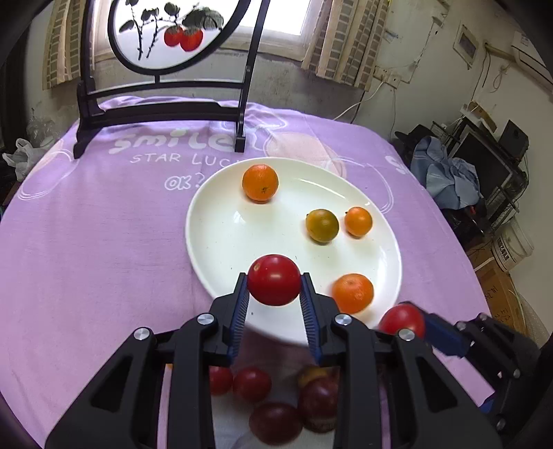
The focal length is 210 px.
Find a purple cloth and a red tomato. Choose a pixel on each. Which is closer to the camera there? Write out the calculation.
Purple cloth: pixel (95, 264), depth ≈ 16.9 cm
Red tomato: pixel (273, 276), depth ≈ 10.6 cm
Depths: 10.6 < 16.9
Answer: red tomato
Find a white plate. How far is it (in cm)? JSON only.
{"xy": [229, 231], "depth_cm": 23.5}
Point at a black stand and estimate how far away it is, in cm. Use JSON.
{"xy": [162, 113], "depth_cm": 33.0}
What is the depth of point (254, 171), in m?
0.249
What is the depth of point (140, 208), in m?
0.230
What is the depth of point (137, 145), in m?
0.303
